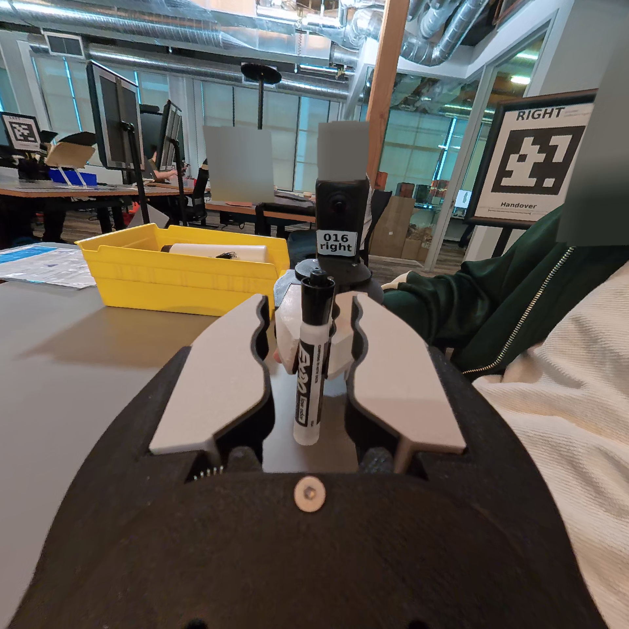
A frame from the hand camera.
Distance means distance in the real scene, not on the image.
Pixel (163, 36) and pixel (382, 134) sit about 3.97 m from each other.
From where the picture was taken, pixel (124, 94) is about 1.03 m away.
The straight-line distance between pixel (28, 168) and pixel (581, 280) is 3.37 m.
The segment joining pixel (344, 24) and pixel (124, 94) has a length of 3.76 m.
